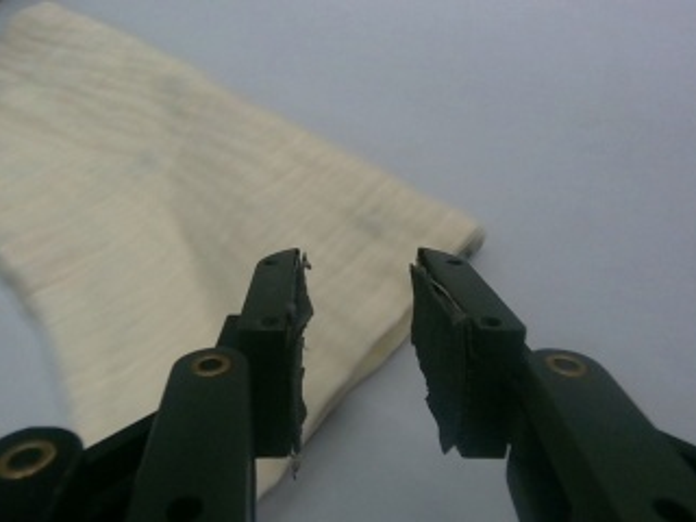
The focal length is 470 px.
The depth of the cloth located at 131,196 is 21cm.
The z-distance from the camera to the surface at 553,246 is 18cm.
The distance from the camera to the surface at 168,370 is 16cm.
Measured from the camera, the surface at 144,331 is 17cm away.
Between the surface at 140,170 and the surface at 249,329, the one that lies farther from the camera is the surface at 140,170.
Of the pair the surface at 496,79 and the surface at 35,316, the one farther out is the surface at 496,79.
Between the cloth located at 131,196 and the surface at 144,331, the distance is 7cm.
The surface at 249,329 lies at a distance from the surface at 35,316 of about 14cm.
